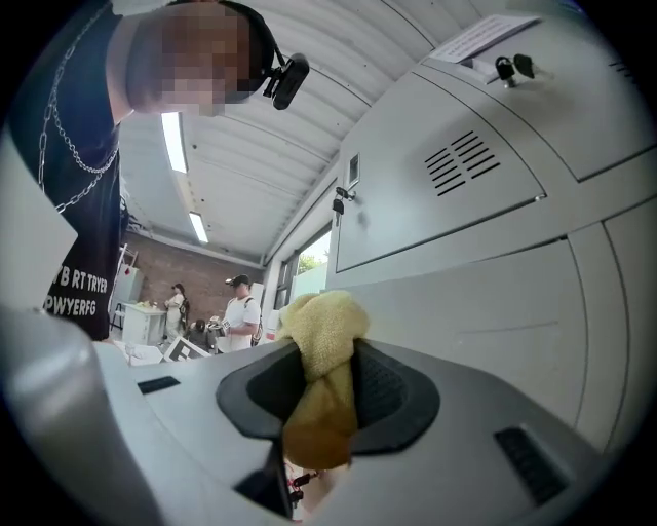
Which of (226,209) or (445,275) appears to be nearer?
(445,275)

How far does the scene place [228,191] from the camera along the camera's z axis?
2.080 m

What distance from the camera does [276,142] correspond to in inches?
54.24

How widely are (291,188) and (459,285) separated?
7.530 feet

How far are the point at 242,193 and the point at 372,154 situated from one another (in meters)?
2.523

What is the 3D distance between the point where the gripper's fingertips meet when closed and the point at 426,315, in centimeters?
8.6

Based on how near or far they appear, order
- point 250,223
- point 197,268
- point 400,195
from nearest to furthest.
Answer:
1. point 400,195
2. point 250,223
3. point 197,268

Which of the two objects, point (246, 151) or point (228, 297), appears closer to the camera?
point (246, 151)

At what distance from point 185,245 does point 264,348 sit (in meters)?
5.229

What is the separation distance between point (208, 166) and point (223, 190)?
1.586ft

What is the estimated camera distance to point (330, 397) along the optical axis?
80 mm

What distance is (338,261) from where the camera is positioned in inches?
10.30

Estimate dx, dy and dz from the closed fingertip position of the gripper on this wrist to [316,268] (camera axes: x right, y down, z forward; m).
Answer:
(-0.181, 0.053, 2.129)

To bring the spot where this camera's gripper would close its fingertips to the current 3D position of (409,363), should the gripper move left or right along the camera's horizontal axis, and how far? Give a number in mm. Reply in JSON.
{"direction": "right", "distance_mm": 46}

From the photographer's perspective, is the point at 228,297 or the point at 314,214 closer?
the point at 314,214

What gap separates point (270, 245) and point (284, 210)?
5.326ft

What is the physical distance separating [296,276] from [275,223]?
1.123 metres

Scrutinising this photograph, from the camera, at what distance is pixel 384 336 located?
0.449 ft

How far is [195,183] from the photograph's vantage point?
1.839 metres

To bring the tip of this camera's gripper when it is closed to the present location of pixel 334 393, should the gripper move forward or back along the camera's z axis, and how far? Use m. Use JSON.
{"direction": "back", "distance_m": 0.027}

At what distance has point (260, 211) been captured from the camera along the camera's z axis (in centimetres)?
254.4

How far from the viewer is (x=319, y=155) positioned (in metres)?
1.529

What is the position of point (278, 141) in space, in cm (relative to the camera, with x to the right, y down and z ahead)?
(-54.3, -128.1, 136.7)

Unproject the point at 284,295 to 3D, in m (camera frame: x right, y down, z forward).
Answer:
(-1.005, 0.764, 3.364)

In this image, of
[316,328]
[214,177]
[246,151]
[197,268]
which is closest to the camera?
[316,328]

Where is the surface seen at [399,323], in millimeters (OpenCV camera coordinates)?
(64, 56, 128)

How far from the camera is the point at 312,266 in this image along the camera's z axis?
7.962 ft
